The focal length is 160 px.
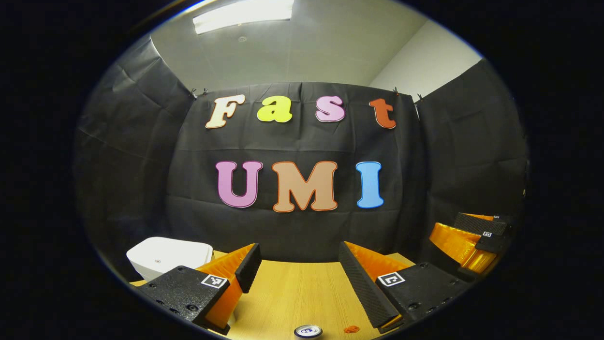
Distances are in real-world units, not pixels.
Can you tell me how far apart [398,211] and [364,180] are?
0.943 ft

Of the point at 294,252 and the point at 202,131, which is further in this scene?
the point at 202,131

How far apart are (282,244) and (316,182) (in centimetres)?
42.9

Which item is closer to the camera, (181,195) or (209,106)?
(181,195)

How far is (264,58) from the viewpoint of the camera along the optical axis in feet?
4.77

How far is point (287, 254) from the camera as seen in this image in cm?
72.9

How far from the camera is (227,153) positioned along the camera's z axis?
0.84 metres

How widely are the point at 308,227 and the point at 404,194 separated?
0.57m

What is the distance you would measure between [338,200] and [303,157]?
318 mm

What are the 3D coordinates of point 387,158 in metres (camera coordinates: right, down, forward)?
(0.476, -0.071, 0.760)

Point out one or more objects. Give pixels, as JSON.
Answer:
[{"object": "small orange scrap", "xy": [351, 328]}, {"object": "pop can", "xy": [308, 332]}, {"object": "white garbage bin", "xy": [167, 256]}, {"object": "pale wooden desktop", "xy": [290, 294]}]

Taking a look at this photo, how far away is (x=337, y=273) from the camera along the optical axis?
498mm

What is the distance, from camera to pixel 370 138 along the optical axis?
792 mm

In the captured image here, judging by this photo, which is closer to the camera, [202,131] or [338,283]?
[338,283]

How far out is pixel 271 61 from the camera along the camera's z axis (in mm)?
1516

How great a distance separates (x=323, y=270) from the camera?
544 millimetres

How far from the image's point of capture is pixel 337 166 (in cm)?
78.8

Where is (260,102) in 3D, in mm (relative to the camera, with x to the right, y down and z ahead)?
(-275, -518, 913)
